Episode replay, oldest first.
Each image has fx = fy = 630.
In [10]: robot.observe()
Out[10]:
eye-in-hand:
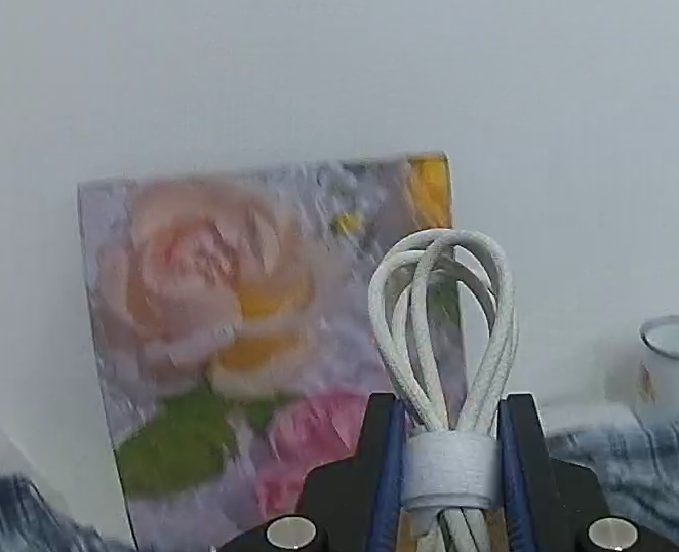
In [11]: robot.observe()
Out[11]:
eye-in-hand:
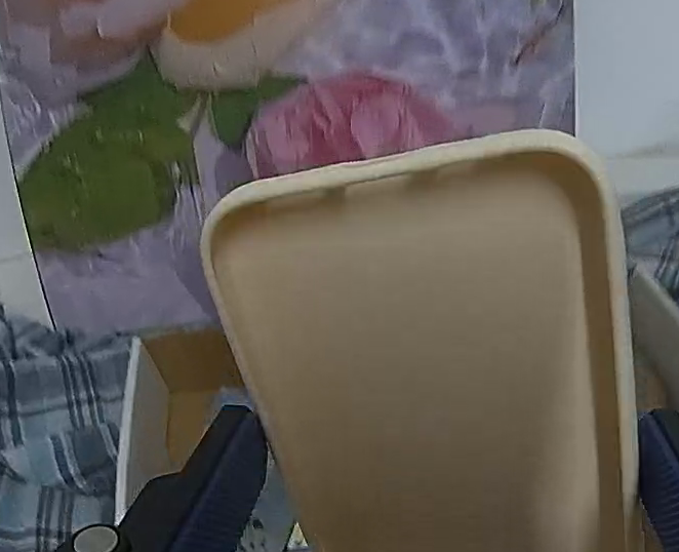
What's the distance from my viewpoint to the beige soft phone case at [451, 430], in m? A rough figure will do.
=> 0.11
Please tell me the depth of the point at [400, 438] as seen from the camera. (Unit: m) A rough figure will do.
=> 0.11
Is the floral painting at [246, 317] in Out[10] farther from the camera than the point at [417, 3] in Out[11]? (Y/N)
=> Y
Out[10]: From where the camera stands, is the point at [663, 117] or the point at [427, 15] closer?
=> point at [427, 15]
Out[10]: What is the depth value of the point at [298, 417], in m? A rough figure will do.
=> 0.49
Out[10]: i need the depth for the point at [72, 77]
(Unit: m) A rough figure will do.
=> 0.45
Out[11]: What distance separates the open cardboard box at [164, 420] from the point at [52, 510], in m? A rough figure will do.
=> 0.07
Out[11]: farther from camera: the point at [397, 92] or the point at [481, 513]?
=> point at [397, 92]
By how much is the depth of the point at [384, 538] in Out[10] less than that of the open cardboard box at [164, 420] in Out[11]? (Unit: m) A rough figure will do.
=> 0.19
